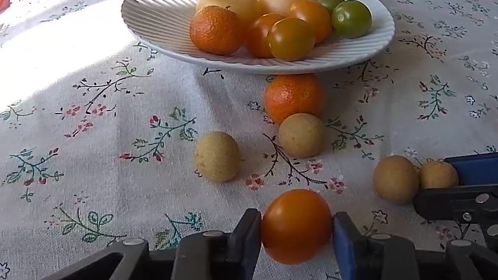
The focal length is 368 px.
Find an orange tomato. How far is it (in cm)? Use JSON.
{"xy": [297, 226], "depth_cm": 13.7}
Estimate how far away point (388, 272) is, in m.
0.080
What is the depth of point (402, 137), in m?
0.234
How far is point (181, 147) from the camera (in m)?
0.201
